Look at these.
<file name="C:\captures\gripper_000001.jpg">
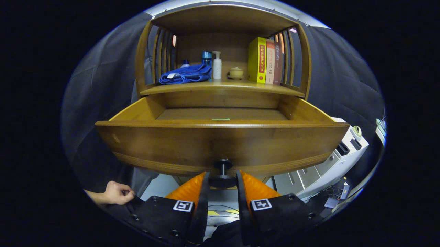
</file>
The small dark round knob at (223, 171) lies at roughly 5.2 inches from the camera.
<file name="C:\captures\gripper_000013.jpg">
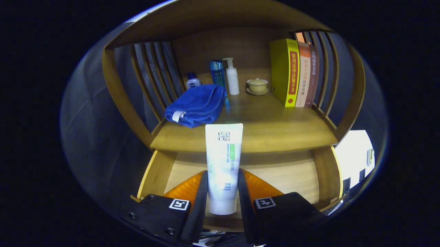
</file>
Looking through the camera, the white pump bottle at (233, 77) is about 16.0 inches away.
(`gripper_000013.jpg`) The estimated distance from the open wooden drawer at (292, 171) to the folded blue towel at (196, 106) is 15.4 inches.
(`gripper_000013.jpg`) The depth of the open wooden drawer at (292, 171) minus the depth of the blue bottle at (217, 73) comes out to -3.3 inches.
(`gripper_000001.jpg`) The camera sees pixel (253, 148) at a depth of 5.5 inches.
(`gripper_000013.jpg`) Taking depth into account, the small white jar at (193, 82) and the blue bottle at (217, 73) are 4.7 inches apart.
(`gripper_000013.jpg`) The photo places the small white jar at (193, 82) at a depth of 17.1 inches.
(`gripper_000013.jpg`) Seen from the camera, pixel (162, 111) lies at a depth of 14.0 inches.
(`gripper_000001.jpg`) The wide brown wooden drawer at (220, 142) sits 5.2 inches from the camera.
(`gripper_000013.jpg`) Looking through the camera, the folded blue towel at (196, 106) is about 12.2 inches away.
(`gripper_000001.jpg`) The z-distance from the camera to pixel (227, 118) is 15.5 inches.
